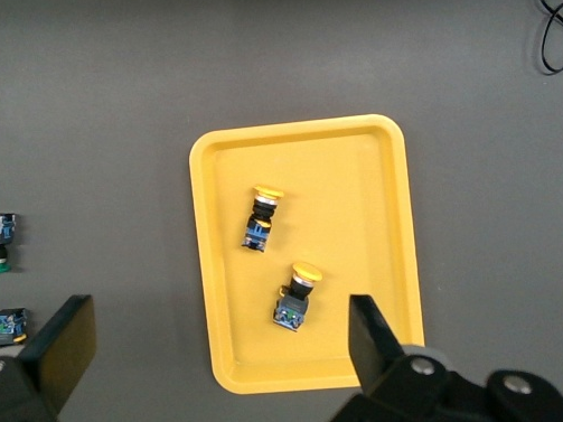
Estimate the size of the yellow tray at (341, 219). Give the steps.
True span ~ 33.1 cm
Edge pixels: (293, 123), (321, 387)
Apparent span = sqrt((321 - 293)**2 + (387 - 123)**2) = 265 px
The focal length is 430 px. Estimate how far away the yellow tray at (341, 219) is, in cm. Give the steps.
Distance from the camera = focal length * true span / apparent span = 430 * 33.1 / 265 = 53.7 cm
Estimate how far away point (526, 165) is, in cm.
54.3
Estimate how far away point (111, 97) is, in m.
0.587
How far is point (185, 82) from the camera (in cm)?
57.8
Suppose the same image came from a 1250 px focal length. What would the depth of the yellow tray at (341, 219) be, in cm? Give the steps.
Distance from the camera = focal length * true span / apparent span = 1250 * 33.1 / 265 = 156.1 cm
